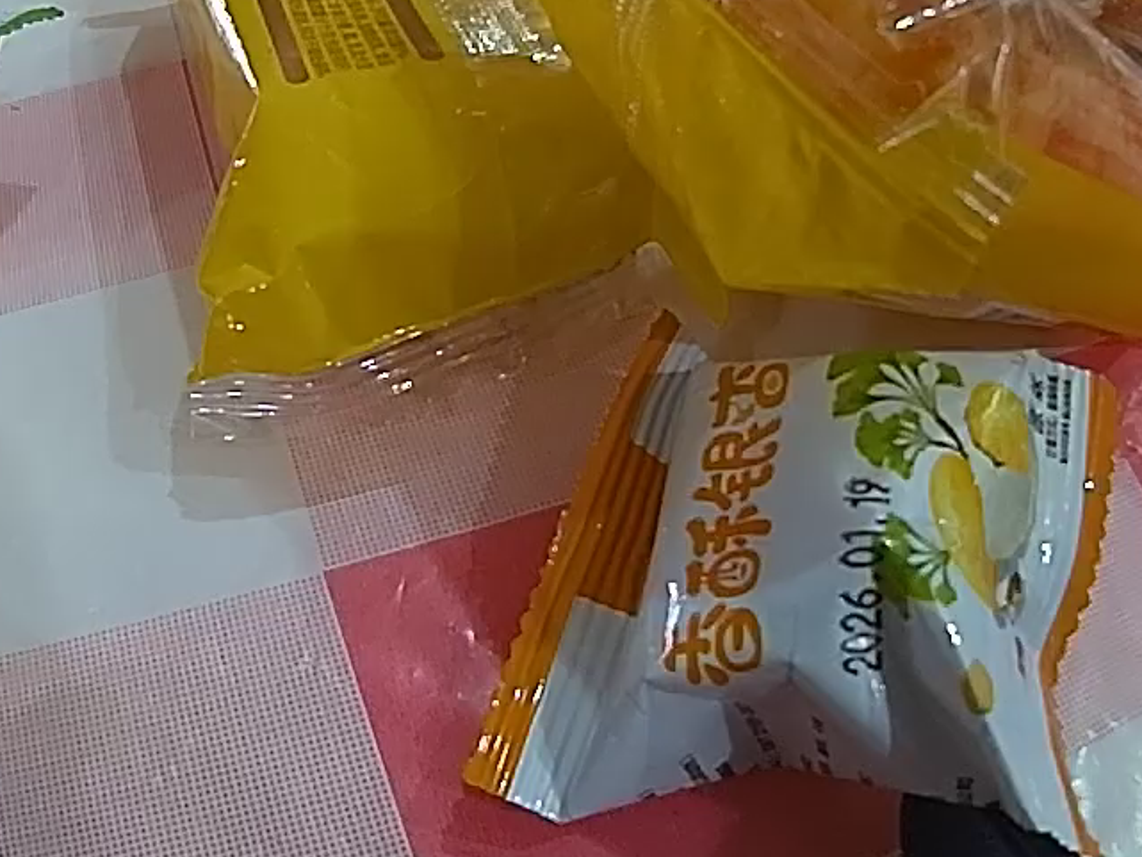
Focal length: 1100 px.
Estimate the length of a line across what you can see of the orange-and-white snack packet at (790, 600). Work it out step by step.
Real size ≈ 3.8 cm
Opposite edges: (782, 769), (802, 359)
Size in pixels = √((802 - 782)² + (769 - 359)²) = 410 px
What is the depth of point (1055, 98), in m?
0.102
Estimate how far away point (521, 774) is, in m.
0.105
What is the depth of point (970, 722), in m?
0.082
